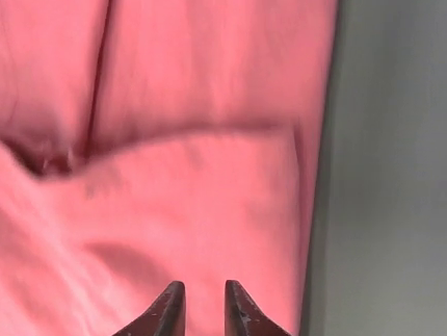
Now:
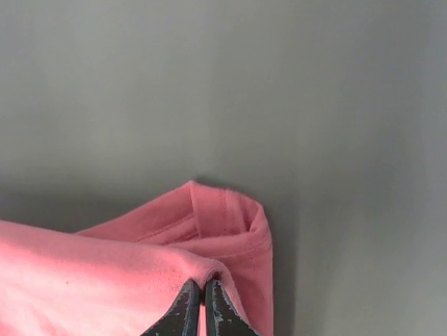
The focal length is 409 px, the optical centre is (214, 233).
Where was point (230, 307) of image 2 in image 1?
on the gripper
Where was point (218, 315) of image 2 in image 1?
on the gripper
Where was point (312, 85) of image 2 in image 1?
out of view
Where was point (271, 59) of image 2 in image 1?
out of view
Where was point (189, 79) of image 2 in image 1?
out of view
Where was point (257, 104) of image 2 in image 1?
out of view
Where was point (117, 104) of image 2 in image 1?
out of view
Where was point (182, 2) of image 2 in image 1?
out of view
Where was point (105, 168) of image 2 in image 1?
out of view
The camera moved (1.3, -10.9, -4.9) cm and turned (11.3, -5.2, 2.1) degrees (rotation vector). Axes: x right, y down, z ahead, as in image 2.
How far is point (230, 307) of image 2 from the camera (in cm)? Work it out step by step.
In image 1: it moves with the camera, so can't triangulate
Depth by eye ≈ 11.5 cm
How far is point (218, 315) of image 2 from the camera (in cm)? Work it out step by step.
In image 1: it moves with the camera, so can't triangulate
Depth by eye ≈ 10.8 cm
